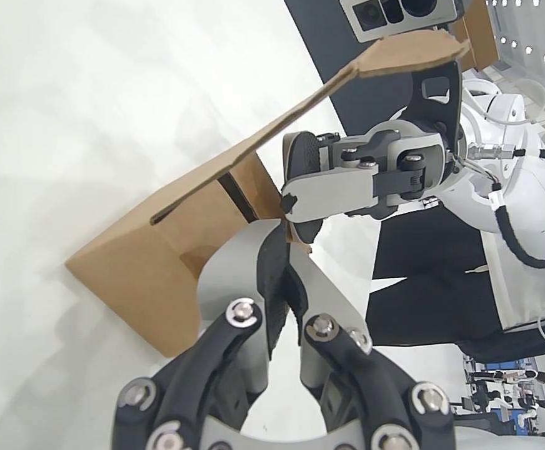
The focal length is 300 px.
The z-distance from the camera to pixel 152,327 is 15.9 centimeters.
Relative to the camera, pixel 519,62 sits at a depth of 553.1 centimeters.
Pixel 414,325 is at a depth of 64.2 centimeters.
The distance between the lens and pixel 73,210 is 16.4 centimeters.
The estimated distance from pixel 152,327 to pixel 267,241 is 9.3 centimeters.
Depth-wise, of pixel 267,241 and pixel 96,171, the nearer is pixel 267,241.
